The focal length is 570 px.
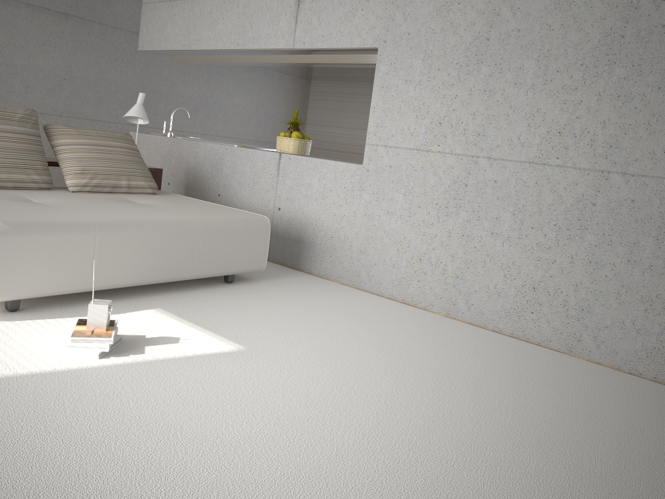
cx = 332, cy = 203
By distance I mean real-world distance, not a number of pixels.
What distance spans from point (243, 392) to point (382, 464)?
0.73 m

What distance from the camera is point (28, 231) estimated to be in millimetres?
3062

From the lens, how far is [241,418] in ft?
7.50

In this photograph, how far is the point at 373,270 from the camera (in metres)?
4.64

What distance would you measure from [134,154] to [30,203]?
141cm

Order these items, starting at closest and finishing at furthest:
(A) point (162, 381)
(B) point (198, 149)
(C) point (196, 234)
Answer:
1. (A) point (162, 381)
2. (C) point (196, 234)
3. (B) point (198, 149)

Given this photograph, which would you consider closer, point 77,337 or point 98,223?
point 77,337

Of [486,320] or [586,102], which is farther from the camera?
[486,320]

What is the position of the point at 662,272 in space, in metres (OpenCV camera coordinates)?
(1.93, 0.40, 3.36)

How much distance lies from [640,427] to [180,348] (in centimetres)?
226

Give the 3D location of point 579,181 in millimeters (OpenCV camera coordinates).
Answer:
(1573, -140, 3653)

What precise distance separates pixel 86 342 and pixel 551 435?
7.00 feet

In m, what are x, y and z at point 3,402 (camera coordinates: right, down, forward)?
(-1.24, 0.75, 2.17)

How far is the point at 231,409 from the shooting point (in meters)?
2.35

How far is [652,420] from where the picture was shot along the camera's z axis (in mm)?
2799

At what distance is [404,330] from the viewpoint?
3.74 meters

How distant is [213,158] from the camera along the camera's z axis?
19.3 feet

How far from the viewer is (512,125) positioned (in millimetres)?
3930

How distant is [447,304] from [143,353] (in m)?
2.26

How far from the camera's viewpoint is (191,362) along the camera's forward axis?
2.77 m

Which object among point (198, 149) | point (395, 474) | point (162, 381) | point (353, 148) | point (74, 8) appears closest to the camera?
point (395, 474)

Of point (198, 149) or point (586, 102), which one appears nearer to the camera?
point (586, 102)

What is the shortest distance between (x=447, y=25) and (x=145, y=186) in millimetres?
2781
